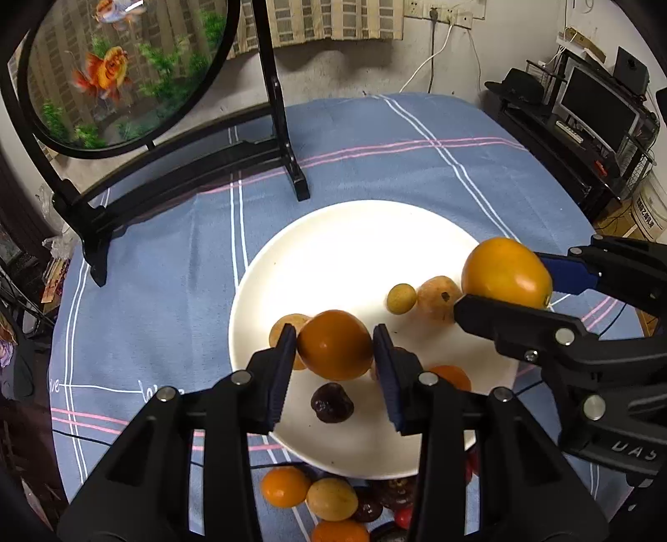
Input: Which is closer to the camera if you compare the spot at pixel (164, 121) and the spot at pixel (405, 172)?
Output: the spot at pixel (164, 121)
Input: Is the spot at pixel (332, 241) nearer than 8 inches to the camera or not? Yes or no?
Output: no
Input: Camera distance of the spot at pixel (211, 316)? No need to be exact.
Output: around 9 inches
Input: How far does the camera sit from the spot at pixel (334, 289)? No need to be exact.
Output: around 9 inches
